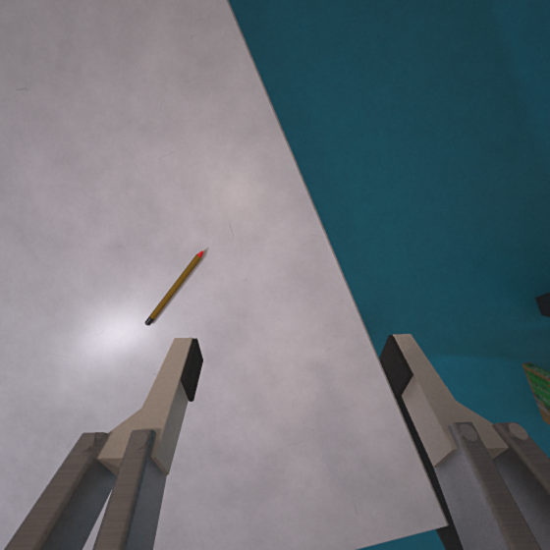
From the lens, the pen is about 29 centimetres away.
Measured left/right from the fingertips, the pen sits 12 centimetres to the left.
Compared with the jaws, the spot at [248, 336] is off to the left.
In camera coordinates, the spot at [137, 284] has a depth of 30 centimetres.
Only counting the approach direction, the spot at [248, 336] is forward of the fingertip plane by 12 centimetres.
